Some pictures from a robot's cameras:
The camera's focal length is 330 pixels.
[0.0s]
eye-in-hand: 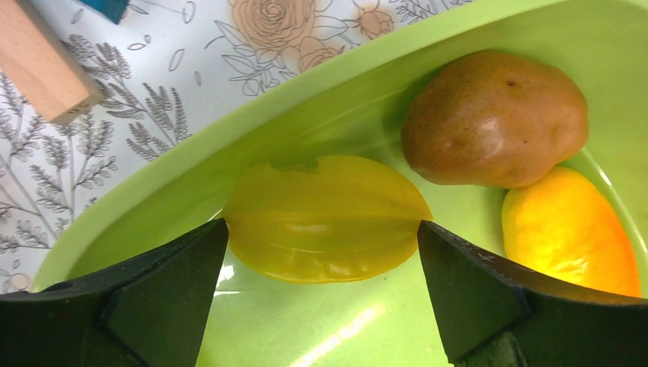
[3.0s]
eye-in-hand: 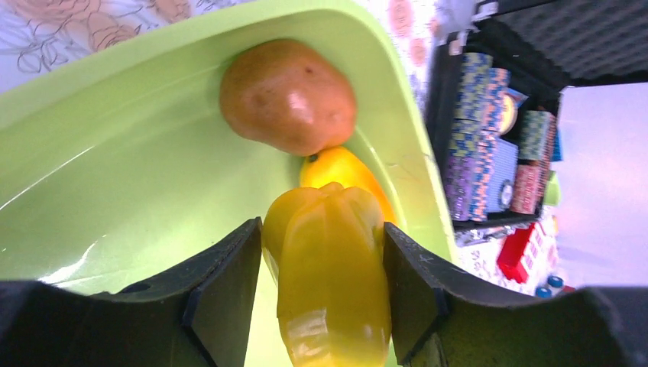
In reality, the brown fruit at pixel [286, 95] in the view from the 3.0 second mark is 0.086 m wide.
